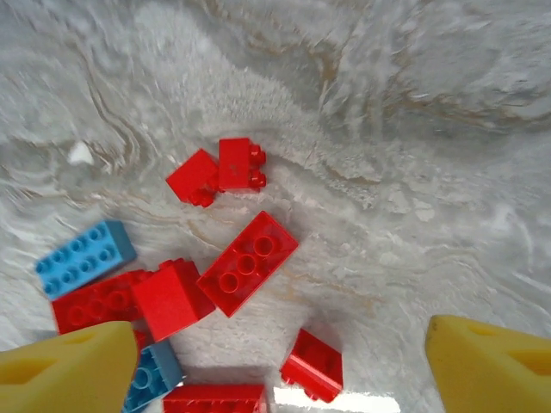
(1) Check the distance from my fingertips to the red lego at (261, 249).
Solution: 11.9 centimeters.
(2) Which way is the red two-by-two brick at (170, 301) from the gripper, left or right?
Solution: Left.
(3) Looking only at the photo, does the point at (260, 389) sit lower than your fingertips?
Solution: Yes.
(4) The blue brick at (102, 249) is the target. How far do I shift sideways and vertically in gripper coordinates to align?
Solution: Left by 12.1 centimeters and down by 5.2 centimeters.
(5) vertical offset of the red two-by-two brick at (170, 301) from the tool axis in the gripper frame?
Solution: Down by 6.9 centimeters.
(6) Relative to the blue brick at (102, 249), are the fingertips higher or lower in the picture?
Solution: Lower.
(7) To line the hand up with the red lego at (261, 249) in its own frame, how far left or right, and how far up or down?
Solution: Left by 1.0 centimeters and down by 4.2 centimeters.
